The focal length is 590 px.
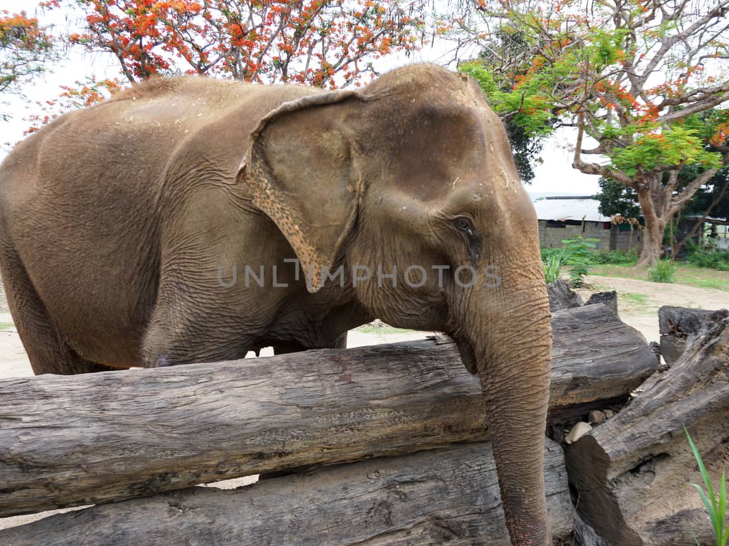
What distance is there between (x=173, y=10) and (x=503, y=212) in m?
11.3

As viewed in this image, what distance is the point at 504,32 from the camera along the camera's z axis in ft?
39.5

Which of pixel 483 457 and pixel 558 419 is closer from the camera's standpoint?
pixel 483 457

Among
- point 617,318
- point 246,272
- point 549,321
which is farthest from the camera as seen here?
point 617,318

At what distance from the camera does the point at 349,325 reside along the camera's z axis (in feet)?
8.40

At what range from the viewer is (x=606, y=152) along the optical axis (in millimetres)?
14021

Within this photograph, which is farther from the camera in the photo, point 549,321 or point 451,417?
point 451,417

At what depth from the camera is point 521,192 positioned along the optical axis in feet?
6.30

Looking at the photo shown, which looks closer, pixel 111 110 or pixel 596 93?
pixel 111 110

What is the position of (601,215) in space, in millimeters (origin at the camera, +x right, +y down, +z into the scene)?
(9668, -2350, 24158)

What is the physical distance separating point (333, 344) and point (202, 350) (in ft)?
2.06

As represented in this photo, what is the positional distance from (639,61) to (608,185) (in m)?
8.25

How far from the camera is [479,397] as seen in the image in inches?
92.3

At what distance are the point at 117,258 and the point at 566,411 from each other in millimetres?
2270

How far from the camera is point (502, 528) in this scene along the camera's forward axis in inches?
90.9

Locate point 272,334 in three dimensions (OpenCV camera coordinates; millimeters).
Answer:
(-388, 258, 2468)

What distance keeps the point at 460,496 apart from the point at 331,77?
11519 millimetres

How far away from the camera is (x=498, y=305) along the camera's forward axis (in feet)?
5.97

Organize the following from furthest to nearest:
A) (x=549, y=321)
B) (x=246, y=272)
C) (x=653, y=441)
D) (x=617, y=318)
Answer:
(x=617, y=318)
(x=653, y=441)
(x=246, y=272)
(x=549, y=321)

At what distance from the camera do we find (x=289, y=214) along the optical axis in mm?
2038

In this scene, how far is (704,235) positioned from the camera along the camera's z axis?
21190 millimetres

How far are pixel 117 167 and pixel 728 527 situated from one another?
3.02 m

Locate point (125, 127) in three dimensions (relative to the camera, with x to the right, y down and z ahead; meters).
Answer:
(-1.13, -0.69, 2.77)
